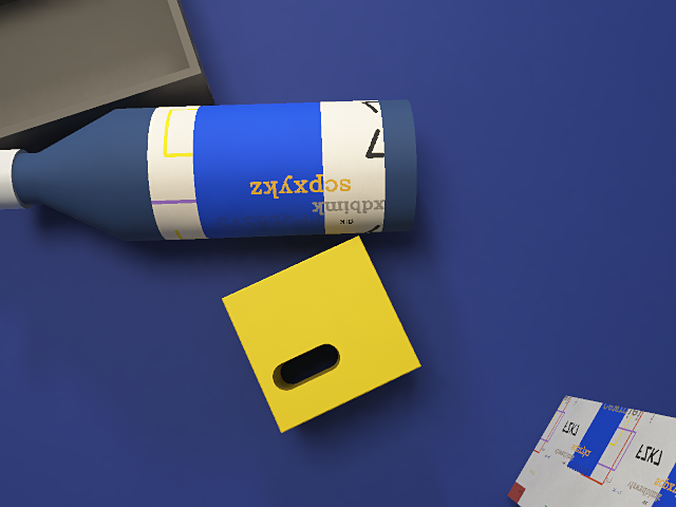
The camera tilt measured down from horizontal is 82 degrees.
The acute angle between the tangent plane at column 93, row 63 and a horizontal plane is 0 degrees.
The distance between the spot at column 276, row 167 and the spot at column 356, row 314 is 7.8 cm.
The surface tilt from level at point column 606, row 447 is 90 degrees.
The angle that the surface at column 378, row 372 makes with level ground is 0 degrees.
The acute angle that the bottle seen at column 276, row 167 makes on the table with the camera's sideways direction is 2 degrees.
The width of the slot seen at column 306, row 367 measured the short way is 1.3 cm.
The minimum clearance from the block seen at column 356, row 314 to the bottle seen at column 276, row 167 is 0.5 cm.
